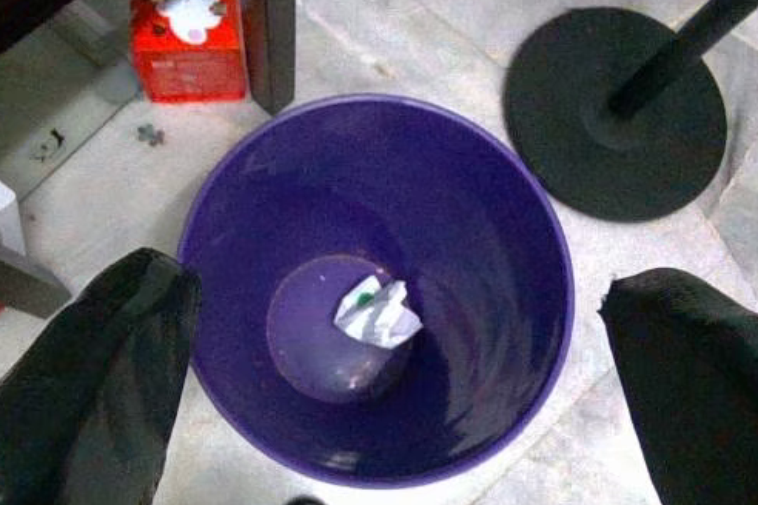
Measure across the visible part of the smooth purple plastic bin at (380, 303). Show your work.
Physical size ≈ 26.0 cm
Endpoints: (352, 98), (406, 485)
Size in the image = √((406 - 352)² + (485 - 98)²) = 391 px
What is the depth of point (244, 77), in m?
0.69
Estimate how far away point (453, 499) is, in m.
0.67
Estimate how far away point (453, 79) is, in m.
0.77
